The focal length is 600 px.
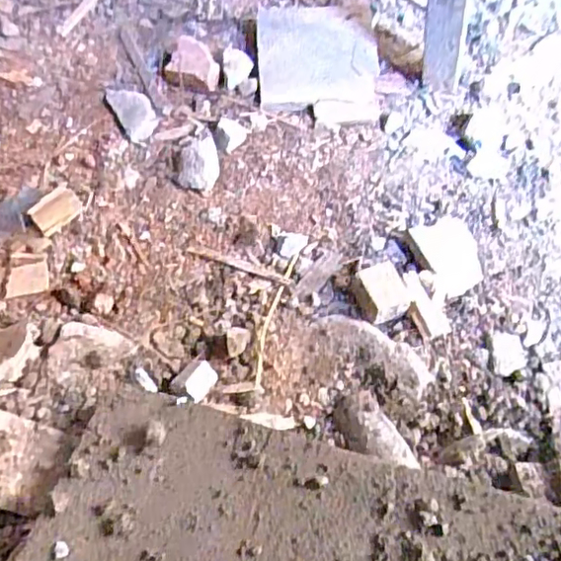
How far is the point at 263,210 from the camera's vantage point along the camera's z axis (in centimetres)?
77.4

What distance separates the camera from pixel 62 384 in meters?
0.644

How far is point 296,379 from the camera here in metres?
0.658

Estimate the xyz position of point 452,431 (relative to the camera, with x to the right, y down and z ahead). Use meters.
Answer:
(0.178, 0.155, 0.618)

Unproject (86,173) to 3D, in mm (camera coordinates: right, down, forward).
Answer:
(-258, -142, 796)

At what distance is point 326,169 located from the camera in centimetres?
80.4

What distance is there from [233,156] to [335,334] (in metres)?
0.295

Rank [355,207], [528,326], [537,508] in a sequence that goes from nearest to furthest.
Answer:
[537,508] → [528,326] → [355,207]

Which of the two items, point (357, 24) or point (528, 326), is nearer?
point (528, 326)

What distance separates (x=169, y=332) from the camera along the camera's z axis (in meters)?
0.679

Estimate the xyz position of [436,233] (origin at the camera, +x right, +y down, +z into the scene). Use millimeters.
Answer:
(190, -57, 734)

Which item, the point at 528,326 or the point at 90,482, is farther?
the point at 528,326

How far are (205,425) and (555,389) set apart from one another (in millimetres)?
365

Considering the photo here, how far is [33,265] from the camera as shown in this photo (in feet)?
2.343

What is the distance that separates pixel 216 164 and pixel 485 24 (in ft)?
1.589

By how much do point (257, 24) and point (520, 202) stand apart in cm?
46.1

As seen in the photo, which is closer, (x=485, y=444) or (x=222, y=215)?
(x=485, y=444)

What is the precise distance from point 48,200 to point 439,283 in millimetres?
486

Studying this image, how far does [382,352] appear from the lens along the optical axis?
2.138 feet

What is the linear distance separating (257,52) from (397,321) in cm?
46.5

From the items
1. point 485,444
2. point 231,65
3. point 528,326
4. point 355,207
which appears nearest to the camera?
point 485,444

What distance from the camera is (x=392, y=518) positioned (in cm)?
52.2

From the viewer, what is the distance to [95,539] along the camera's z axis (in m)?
0.535
